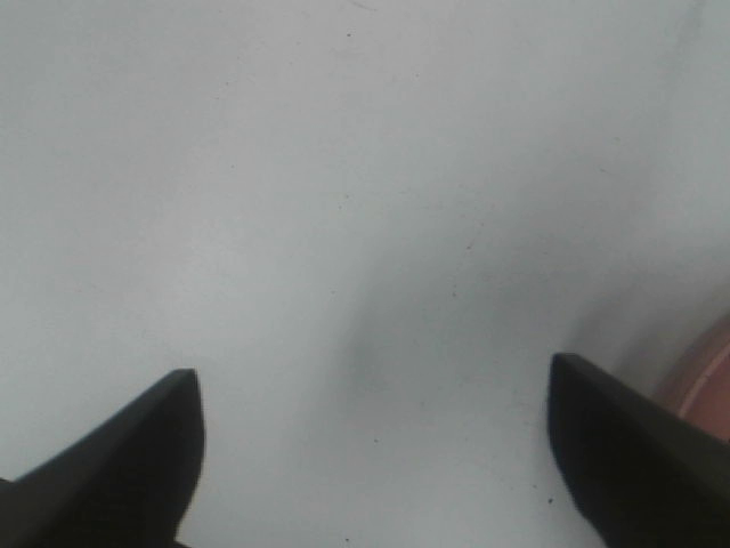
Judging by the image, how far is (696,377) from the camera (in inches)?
9.53

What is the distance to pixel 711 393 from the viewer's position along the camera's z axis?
240mm

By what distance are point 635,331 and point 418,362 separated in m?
0.094

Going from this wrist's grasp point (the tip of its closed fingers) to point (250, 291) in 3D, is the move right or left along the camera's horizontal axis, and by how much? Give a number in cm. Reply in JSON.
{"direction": "left", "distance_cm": 4.8}

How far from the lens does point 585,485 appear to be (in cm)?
10.7

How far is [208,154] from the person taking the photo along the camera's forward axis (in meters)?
0.238

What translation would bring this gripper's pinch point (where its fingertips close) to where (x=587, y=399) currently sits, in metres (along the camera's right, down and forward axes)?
(0.041, -0.004, -0.014)

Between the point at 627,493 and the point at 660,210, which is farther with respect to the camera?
the point at 660,210

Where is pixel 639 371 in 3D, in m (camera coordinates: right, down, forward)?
(0.116, 0.051, 0.244)

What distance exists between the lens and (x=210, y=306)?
9.27 inches

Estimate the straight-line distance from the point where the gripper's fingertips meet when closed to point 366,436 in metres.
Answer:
0.126

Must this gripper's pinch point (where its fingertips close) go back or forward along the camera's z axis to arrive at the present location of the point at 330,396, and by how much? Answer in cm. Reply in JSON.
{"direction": "forward", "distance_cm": 11.7}

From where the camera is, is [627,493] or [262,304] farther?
[262,304]

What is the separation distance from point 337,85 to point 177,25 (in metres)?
0.071

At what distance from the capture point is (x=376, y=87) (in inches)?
9.57

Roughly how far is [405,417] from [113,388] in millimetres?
162

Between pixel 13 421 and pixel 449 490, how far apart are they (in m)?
0.179

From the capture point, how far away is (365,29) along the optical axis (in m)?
0.244

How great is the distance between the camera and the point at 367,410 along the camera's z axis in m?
0.238

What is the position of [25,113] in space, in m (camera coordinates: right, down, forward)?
(-0.140, -0.057, 0.238)

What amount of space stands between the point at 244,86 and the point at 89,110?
2.54 inches

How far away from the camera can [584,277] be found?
24.4 cm

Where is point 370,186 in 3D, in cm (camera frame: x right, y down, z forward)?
(0.2, -2.8, 24.1)

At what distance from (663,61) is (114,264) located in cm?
24.8
